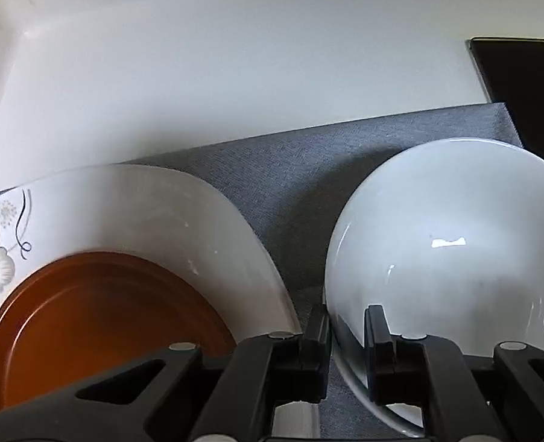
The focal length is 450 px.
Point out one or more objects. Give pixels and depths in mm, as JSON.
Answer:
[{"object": "grey mat", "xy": [294, 180], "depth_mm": 244}, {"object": "white tabletop", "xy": [233, 48], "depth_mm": 292}, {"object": "white bowl", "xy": [467, 253], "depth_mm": 173}, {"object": "flowered white plate", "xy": [125, 205], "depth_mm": 215}, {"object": "brown plate", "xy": [94, 325], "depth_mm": 213}]

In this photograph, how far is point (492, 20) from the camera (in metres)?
0.291

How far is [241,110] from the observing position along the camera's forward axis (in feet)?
0.889

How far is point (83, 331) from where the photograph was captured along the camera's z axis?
0.699ft

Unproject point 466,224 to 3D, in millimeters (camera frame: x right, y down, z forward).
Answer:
(78, 1, 172)

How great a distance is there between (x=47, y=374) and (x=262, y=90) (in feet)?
0.682

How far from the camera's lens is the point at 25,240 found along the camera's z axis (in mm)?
221

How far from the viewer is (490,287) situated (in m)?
0.169

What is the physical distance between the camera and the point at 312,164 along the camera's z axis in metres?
0.247

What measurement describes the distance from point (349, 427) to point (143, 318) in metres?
0.113

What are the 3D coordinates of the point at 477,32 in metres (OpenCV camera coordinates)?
(0.147, -0.140, 0.287)

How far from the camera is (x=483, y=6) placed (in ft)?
0.973

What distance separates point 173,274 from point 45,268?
7.2 cm

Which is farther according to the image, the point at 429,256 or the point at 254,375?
the point at 429,256

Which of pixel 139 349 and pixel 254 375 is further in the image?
pixel 139 349

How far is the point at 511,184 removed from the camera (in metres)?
0.160

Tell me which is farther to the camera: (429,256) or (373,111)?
(373,111)

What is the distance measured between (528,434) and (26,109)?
1.117ft
